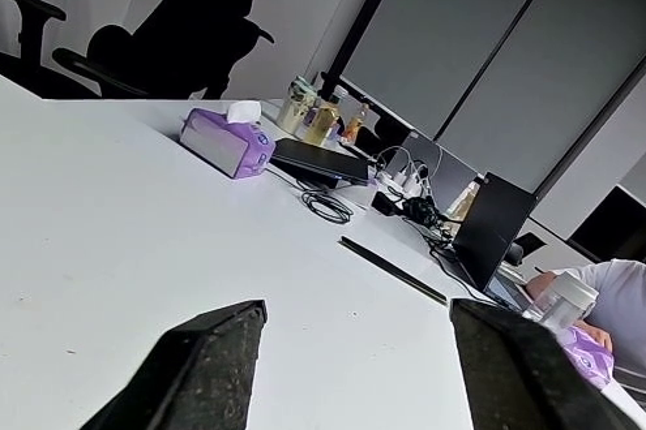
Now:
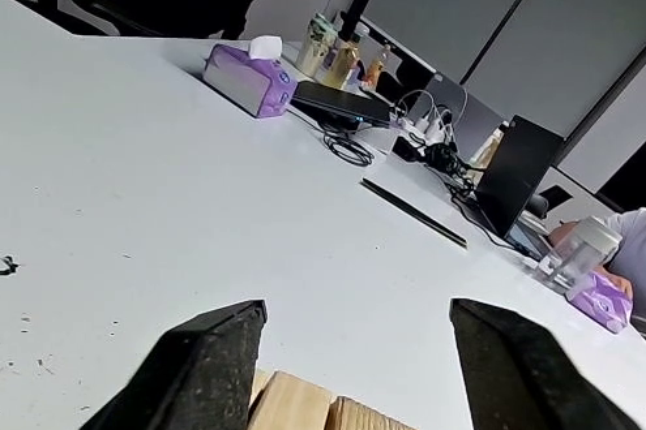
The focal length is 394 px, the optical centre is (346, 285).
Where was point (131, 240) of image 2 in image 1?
[77, 330]
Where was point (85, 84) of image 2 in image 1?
[49, 151]
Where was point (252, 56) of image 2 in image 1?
[230, 120]
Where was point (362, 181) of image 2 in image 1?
[340, 240]
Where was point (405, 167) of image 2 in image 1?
[383, 221]
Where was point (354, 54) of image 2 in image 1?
[333, 113]
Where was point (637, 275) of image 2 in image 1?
[615, 326]
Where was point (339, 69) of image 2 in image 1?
[320, 127]
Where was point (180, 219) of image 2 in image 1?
[139, 299]
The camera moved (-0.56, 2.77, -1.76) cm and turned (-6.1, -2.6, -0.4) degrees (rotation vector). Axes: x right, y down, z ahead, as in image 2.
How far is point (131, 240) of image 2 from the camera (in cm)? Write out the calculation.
Match in image 1: (77, 330)
Lens distortion: small
Without the rotation = (77, 330) rotated by (6.1, 2.6, 0.4) degrees = (104, 285)
Shift in y = 285 - 240 = 45 px
Pixels from centre = 285 - 285 = 0 px
Depth = (focal length · move down - pixels from centre · move ahead) / shift = (394 · 2.77 - 0 · (-1.76)) / 45 = (1091.38 - 0) / 45 = 1091.38 / 45 = 24.3 cm
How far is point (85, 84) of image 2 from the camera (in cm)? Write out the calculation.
Match in image 1: (49, 151)
Lens distortion: small
Without the rotation = (49, 151) rotated by (6.1, 2.6, 0.4) degrees = (65, 106)
Shift in y = 106 - 84 = 22 px
Pixels from centre = 106 - 285 = -179 px
Depth = (focal length · move down - pixels from centre · move ahead) / shift = (394 · 2.77 - (-179) · (-1.76)) / 22 = (1091.38 - 315.04) / 22 = 776.34 / 22 = 35.3 cm
